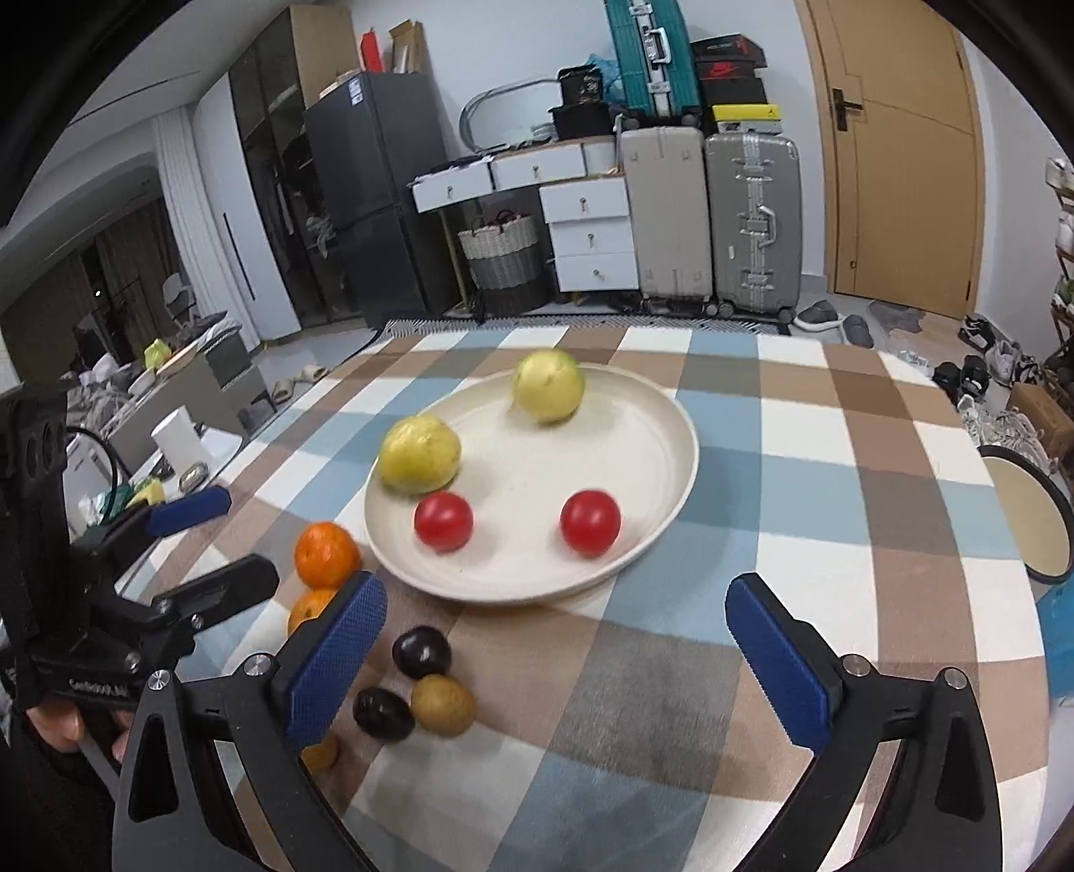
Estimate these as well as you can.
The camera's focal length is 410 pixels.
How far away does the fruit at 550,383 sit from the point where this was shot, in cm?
28.2
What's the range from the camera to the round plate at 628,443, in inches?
10.8
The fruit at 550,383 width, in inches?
2.0
